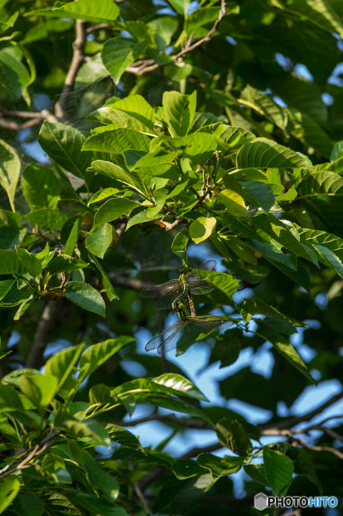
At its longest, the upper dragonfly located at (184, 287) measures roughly 9 centimetres.
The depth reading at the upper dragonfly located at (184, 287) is 64 centimetres.
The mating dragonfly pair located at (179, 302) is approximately 9 centimetres in width.
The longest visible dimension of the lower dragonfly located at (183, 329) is 9 centimetres.
